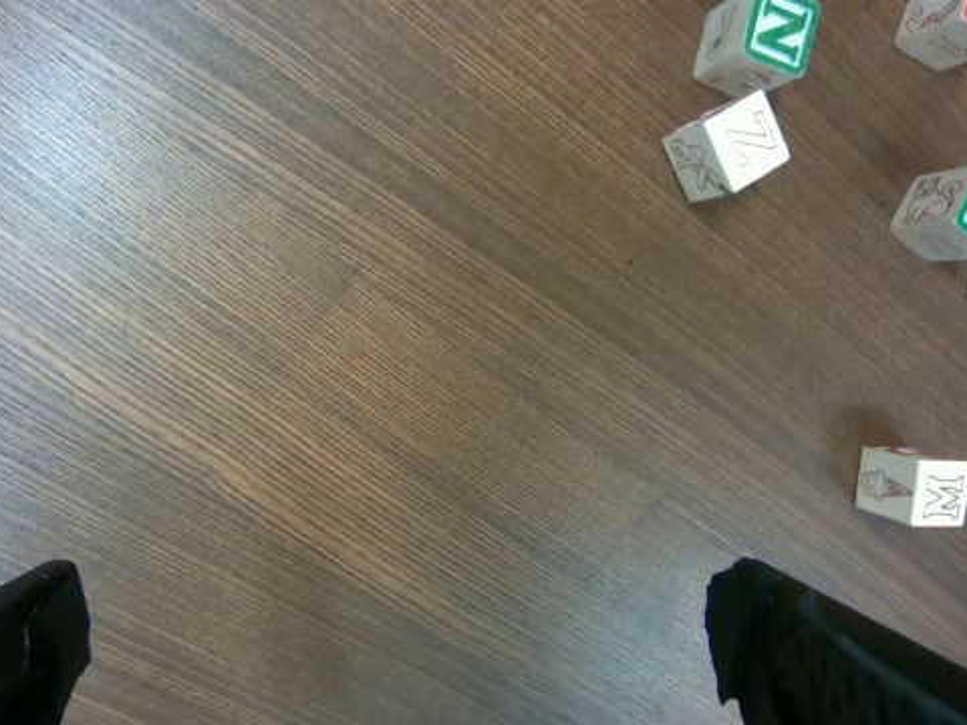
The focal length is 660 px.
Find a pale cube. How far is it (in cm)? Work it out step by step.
Position in the image: (915, 484)
Opposite edges: (906, 522), (920, 451)
Size in pixels = √((920 - 906)² + (522 - 451)²) = 72 px
True size ≈ 3.2 cm
Distance from the camera = focal length × true size / size in pixels = 660 × 3.2 / 72 = 29.3 cm
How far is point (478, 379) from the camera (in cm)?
26.8
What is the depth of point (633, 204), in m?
0.276
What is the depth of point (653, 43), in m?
0.272
